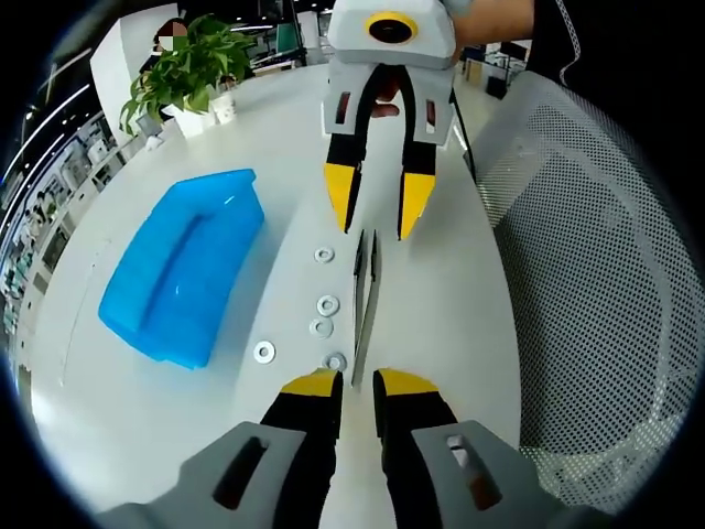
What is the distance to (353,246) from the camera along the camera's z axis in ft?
0.613

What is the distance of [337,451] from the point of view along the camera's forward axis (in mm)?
103

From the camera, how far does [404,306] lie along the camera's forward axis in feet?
0.506

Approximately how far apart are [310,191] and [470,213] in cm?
16.5

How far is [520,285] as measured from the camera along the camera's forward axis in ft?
0.579

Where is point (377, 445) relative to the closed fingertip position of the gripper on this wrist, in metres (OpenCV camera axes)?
(0.008, 0.045, -0.012)

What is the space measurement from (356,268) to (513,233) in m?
0.175

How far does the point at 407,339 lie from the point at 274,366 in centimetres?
8.7

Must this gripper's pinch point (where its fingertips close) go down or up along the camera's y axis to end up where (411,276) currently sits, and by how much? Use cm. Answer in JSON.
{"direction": "up", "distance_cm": 5.1}

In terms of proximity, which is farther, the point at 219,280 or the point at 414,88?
the point at 219,280

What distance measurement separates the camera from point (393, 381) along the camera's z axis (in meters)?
0.094

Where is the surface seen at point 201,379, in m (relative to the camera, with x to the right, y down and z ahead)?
(-0.113, 0.083, 0.126)

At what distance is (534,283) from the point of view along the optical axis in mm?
161

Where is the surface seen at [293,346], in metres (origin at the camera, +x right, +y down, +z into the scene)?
(-0.042, 0.053, 0.142)

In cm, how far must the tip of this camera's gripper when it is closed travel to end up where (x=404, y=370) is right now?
3.0

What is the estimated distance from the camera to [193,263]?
0.604ft

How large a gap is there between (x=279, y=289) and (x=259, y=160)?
0.223m

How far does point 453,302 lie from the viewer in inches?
6.03

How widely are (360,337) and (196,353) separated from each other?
11.4cm

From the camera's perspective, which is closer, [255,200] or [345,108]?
[345,108]

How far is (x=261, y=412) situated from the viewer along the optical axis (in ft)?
0.381

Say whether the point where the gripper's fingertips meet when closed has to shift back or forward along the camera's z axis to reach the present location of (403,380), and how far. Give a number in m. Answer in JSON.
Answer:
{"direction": "back", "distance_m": 0.022}

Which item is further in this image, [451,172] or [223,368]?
[451,172]

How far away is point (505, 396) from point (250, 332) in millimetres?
180

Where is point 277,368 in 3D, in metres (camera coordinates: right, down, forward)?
(-0.052, 0.067, 0.134)

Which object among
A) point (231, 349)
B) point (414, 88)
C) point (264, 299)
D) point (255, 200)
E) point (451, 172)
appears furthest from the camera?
point (451, 172)

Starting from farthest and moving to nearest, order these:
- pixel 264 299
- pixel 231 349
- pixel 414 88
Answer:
pixel 264 299
pixel 231 349
pixel 414 88
